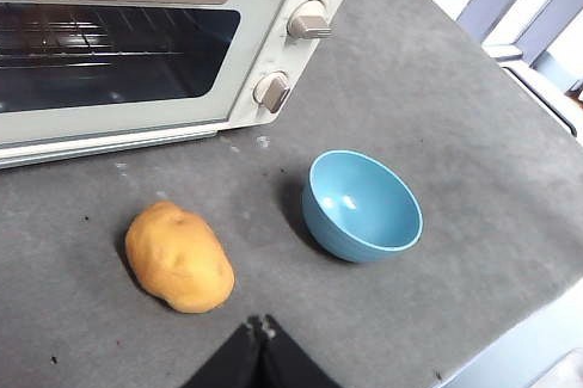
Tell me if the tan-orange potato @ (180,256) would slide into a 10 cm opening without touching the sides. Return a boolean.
True
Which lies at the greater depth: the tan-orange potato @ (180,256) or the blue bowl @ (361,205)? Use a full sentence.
Of the two, the tan-orange potato @ (180,256) and the blue bowl @ (361,205), the farther is the blue bowl.
